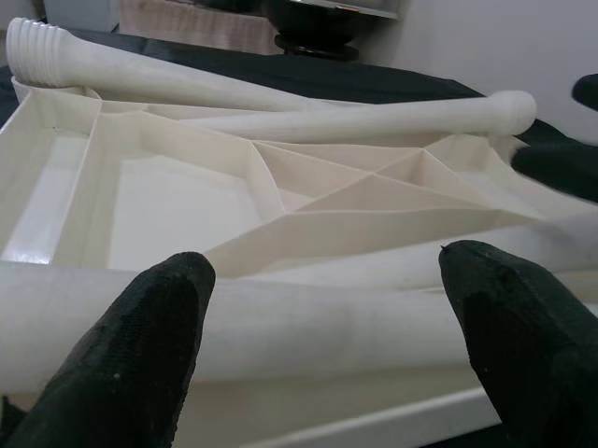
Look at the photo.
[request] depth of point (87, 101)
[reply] 11.4 in
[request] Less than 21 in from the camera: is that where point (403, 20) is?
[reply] no
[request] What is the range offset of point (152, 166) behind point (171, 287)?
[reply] 8.3 in
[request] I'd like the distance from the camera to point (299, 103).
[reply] 14.1 in
